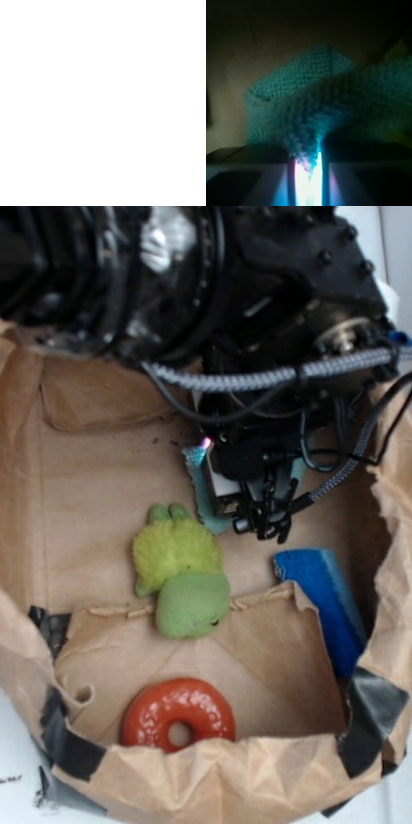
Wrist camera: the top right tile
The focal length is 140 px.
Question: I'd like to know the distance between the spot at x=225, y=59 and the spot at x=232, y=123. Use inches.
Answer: Somewhere around 1.6 inches.

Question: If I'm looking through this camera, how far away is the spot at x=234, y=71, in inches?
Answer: Close to 3.3 inches.

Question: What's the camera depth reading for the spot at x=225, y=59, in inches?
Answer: Roughly 3.3 inches.

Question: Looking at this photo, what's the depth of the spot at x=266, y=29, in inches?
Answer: It's 3.3 inches away.

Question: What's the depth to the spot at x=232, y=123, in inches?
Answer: Looks like 3.4 inches.

